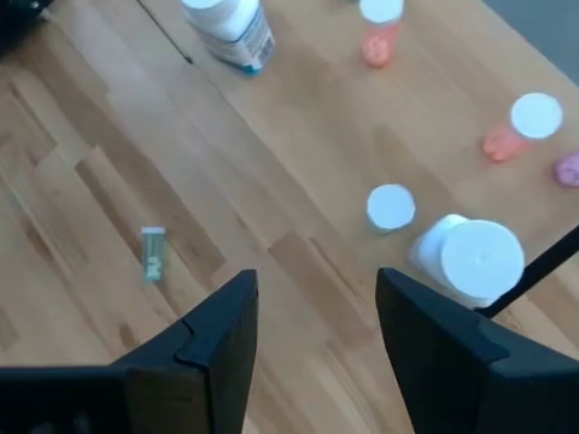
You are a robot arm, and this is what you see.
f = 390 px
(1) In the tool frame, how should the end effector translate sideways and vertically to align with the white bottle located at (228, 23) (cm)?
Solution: 4.9 cm left; 8.5 cm up
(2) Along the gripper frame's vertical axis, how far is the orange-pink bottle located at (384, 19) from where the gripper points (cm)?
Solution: 8.6 cm up
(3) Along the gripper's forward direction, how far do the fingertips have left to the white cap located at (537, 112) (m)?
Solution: around 0.130 m
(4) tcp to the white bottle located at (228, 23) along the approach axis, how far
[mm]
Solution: around 189 mm
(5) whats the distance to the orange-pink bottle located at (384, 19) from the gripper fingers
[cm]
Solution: around 20.0 cm
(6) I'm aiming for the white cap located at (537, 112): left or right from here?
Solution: right
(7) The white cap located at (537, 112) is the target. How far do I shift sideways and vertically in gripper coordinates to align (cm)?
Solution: 13.1 cm right; 3.4 cm up
